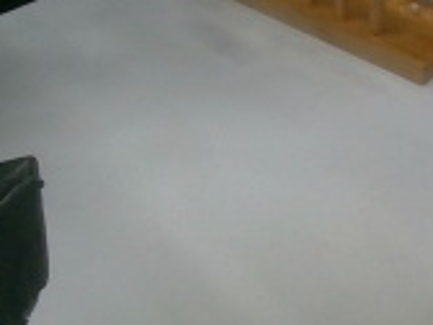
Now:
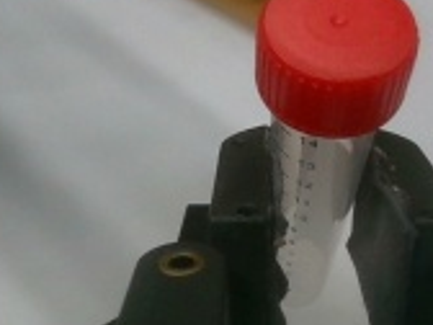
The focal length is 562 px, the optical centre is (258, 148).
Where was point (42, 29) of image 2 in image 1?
[175, 71]
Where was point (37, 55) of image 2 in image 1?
[172, 95]
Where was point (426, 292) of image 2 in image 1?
moved
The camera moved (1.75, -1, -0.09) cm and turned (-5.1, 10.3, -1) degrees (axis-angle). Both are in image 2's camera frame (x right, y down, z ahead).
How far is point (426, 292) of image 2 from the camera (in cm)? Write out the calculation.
Same point in image 1: it moved, so can't triangulate
Depth: about 7.7 cm
